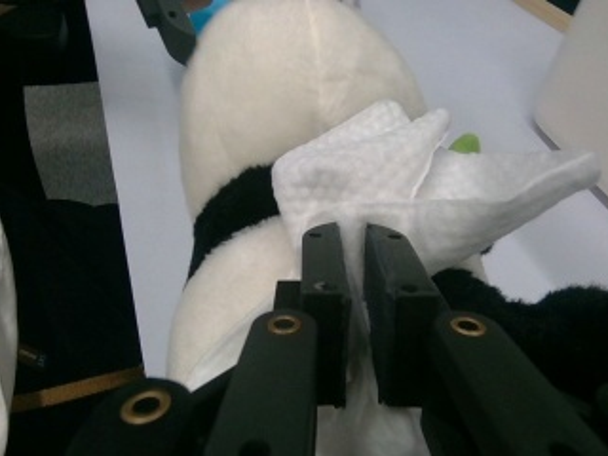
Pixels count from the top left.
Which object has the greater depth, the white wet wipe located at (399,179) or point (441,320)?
the white wet wipe located at (399,179)
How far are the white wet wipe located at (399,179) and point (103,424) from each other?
7.3 centimeters
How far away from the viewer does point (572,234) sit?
28.6 centimeters
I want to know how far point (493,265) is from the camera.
27.0 centimeters
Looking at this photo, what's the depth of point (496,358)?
5.9 centimeters
